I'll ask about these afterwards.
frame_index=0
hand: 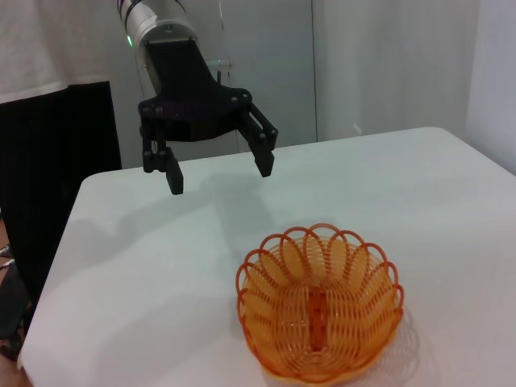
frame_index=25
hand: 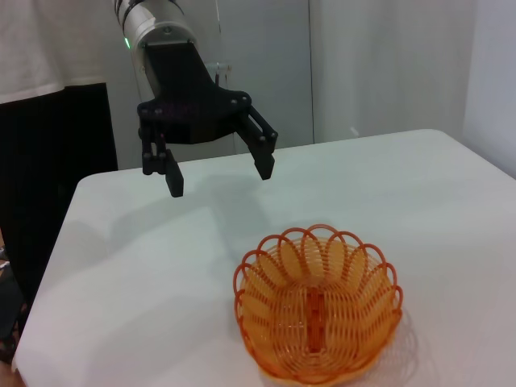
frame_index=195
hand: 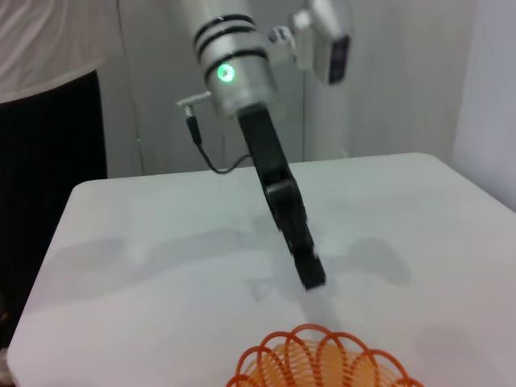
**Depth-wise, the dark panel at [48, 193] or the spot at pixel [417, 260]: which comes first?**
the spot at pixel [417, 260]

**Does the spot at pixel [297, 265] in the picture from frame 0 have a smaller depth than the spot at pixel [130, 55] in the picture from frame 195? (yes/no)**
yes

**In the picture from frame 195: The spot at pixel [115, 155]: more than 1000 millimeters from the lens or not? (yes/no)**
yes

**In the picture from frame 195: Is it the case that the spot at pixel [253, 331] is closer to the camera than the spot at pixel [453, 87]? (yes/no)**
yes

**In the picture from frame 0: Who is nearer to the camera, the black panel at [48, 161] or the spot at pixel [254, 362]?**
the spot at pixel [254, 362]

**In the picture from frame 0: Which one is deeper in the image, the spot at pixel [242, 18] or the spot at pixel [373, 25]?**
the spot at pixel [242, 18]

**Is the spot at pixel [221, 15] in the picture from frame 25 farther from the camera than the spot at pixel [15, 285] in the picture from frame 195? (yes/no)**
yes

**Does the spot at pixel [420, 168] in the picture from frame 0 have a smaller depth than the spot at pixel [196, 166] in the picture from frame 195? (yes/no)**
yes

